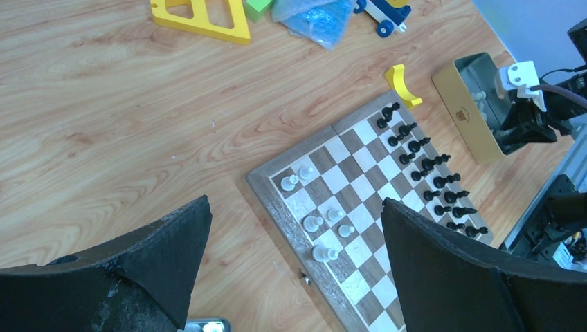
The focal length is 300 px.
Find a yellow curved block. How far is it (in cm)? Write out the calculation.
Position in the image: (394, 75)
Endpoints: (392, 67), (413, 106)
Apparent size = sqrt((413 - 392)**2 + (106 - 67)**2) = 44 px
True size ~ 7.5 cm
Distance = focal length * true size / apparent size = 300 * 7.5 / 44 = 51.1 cm
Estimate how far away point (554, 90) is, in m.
0.43
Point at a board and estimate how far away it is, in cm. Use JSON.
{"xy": [359, 176], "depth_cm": 41.3}
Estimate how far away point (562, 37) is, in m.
0.67
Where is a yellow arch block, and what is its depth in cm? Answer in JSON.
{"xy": [196, 24], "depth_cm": 40.0}
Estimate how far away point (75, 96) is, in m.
0.34
